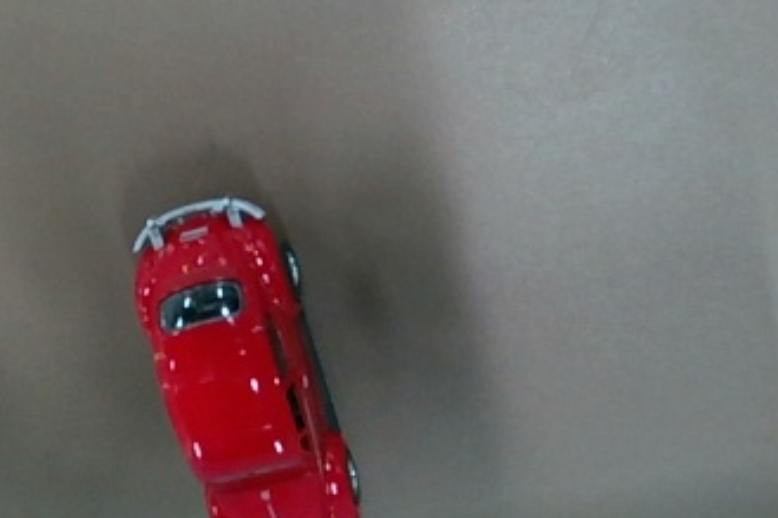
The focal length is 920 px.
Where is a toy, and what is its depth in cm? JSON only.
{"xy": [218, 282], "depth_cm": 25.2}
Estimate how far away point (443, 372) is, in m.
0.28
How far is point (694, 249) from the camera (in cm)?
26.5
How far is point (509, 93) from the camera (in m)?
0.26
